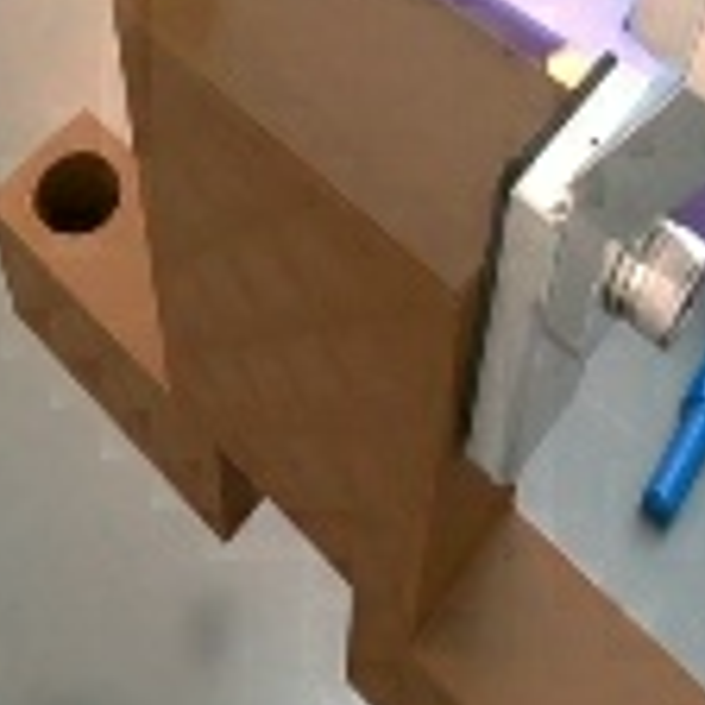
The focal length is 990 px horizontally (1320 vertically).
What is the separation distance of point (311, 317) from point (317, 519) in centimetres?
4.0

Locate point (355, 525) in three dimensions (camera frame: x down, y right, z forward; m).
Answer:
(0.021, 0.000, 0.155)

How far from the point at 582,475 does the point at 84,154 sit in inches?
11.56

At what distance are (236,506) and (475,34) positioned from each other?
0.099 meters

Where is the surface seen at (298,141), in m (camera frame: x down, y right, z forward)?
(-0.019, -0.007, 0.119)

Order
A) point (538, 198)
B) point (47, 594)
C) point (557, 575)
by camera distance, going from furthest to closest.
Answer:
point (47, 594) > point (557, 575) > point (538, 198)

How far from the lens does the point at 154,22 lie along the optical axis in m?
0.130

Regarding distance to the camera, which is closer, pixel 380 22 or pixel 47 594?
pixel 380 22

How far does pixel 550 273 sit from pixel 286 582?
32.2 centimetres

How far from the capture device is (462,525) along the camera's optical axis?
156mm

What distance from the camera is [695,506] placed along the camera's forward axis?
17.54 inches

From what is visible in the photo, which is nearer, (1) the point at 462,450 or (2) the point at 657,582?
(1) the point at 462,450

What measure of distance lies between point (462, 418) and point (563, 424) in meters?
0.343

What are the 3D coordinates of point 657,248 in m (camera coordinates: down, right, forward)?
(-0.008, 0.033, 0.111)

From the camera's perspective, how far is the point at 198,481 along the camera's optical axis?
197mm

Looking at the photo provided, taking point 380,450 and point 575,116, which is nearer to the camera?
point 575,116

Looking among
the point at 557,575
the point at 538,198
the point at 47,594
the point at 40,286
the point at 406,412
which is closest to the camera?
the point at 538,198

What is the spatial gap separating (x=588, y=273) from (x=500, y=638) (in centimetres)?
6.9

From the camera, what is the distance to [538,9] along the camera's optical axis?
505 mm

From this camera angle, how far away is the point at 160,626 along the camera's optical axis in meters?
0.403

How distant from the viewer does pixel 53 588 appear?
1.333 ft

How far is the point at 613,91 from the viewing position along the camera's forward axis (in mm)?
112

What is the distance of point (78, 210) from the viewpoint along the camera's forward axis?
0.225 metres
